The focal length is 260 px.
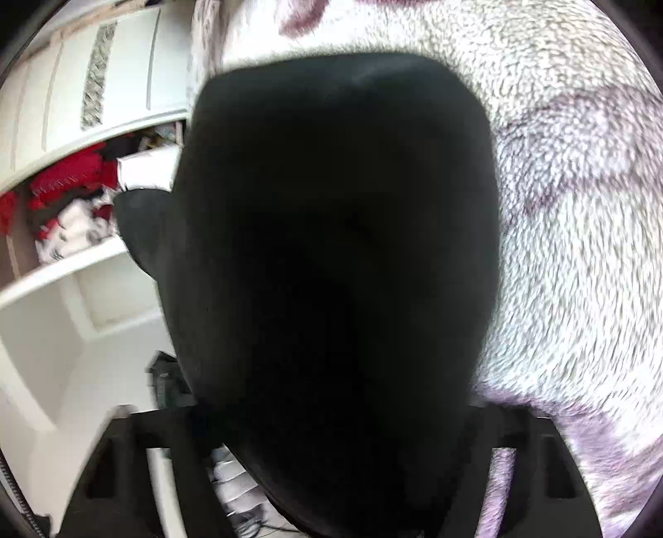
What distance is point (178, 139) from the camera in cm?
116.0

